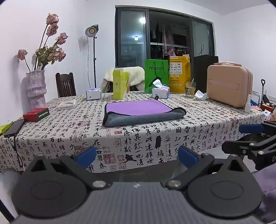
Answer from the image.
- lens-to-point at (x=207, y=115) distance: 0.47 m
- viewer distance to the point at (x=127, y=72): 0.88 m
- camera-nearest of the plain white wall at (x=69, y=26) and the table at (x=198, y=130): the table
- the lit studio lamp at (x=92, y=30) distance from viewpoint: 1.62 m
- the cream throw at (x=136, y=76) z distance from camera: 1.73 m
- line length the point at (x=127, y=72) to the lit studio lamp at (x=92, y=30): 1.41 m
